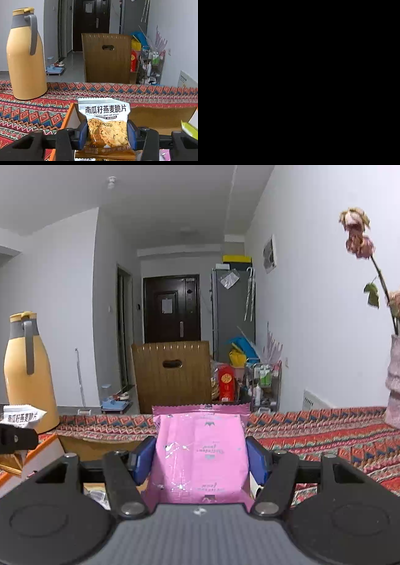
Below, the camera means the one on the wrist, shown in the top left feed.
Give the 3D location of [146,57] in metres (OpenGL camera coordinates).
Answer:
(0.674, 0.339, -1.969)

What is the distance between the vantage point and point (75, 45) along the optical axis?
4.721 meters

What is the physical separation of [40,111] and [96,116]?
0.304 meters

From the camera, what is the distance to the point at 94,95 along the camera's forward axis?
0.506 metres

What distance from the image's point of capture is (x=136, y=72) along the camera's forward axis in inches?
74.17

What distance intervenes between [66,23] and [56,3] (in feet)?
3.137

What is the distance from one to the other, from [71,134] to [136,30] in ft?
9.799

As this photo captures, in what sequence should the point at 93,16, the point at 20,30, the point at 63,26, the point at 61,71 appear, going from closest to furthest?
the point at 20,30 < the point at 61,71 < the point at 63,26 < the point at 93,16

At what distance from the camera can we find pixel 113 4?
4.116 meters

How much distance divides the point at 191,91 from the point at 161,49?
1.597 meters

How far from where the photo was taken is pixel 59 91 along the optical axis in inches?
20.67

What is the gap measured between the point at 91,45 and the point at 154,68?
1296 millimetres

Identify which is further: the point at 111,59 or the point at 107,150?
the point at 111,59

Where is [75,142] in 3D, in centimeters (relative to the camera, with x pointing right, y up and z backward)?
(-1.7, -4.5, -9.6)

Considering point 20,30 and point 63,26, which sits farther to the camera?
point 63,26

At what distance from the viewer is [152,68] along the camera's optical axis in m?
2.006

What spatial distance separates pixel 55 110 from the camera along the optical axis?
0.410 meters

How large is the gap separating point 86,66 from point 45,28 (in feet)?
6.307

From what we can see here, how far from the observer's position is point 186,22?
125.2cm

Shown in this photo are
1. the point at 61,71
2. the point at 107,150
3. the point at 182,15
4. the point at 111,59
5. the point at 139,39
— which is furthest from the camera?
the point at 61,71

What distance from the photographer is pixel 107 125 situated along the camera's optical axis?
0.481 ft

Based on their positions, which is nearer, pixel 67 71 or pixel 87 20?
pixel 67 71

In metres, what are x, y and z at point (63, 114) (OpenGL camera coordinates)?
(-0.102, -0.095, -0.391)
